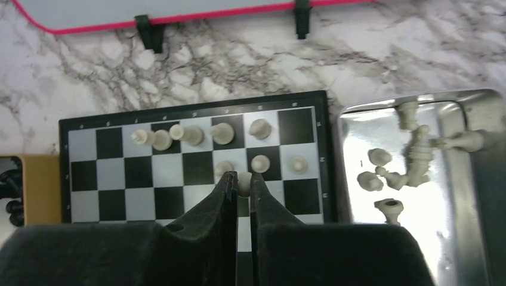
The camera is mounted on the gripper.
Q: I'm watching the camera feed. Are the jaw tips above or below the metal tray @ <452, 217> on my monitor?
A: Above
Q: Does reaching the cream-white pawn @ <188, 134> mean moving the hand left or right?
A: Left
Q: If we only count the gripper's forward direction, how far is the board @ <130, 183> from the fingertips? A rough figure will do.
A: 6 cm
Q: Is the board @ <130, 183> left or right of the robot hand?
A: Left
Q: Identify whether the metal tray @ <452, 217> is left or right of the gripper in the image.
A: Right
